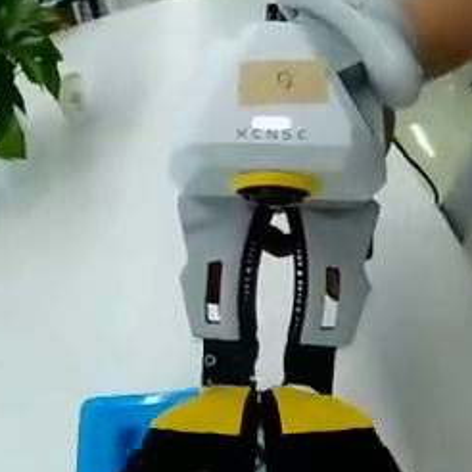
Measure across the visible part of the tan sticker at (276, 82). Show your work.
Physical size ≈ 2.5 cm
Edges: (238, 82), (327, 82)
Apparent size = 327 − 238 = 89 px
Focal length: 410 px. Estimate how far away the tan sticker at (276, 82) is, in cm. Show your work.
Depth = focal length × physical size ÷ apparent size = 410 × 2.5 ÷ 89 = 11.5 cm
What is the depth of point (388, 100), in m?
0.121
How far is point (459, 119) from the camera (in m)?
1.878
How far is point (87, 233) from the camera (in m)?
0.476
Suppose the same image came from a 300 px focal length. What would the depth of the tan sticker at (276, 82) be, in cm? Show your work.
Depth = focal length × physical size ÷ apparent size = 300 × 2.5 ÷ 89 = 8.4 cm
